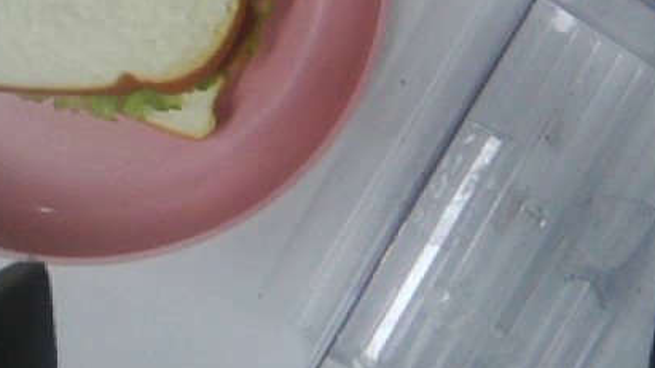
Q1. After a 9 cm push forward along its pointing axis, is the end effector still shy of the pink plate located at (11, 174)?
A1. Yes.

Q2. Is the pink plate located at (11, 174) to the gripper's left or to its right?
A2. Left.

